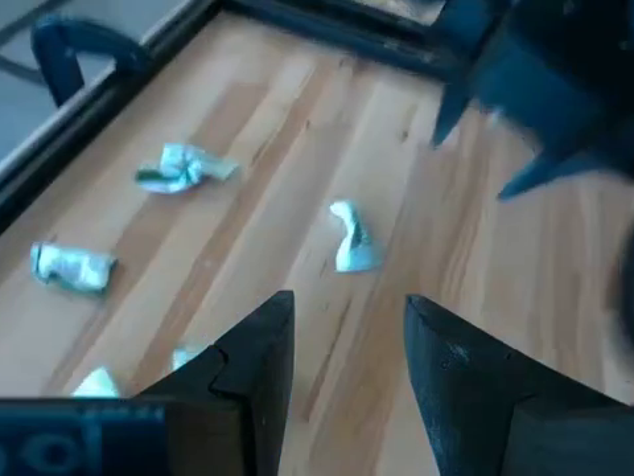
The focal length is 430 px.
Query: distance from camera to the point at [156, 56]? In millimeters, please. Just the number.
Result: 387
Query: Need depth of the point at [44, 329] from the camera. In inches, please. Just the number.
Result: 9.9
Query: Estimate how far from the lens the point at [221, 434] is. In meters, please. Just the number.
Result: 0.049
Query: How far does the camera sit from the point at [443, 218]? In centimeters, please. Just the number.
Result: 34.7
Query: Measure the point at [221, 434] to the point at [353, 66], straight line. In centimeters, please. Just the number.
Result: 44.6
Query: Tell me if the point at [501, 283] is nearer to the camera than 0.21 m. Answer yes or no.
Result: no
